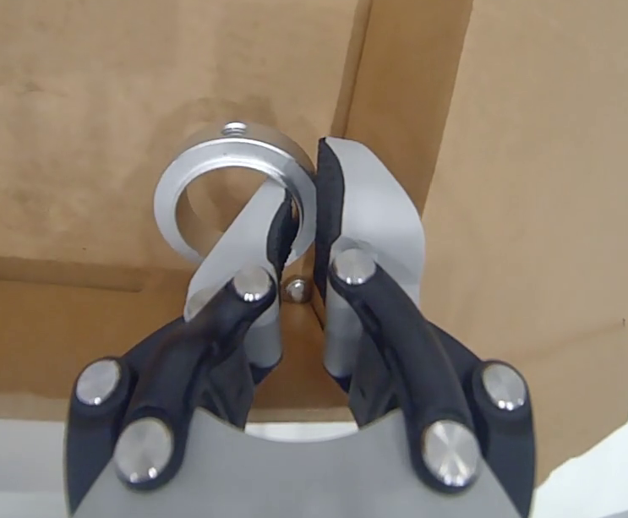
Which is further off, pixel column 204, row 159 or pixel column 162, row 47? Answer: Pixel column 162, row 47.
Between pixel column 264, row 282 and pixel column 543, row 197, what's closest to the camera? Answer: Pixel column 264, row 282.
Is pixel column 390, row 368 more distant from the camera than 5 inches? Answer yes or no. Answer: No.
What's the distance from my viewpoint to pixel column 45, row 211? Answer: Approximately 5.9 inches.
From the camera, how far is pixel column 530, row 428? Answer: Approximately 2.8 inches.
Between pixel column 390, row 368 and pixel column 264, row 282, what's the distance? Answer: Approximately 1.2 inches.
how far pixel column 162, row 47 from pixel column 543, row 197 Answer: Approximately 5.8 inches.
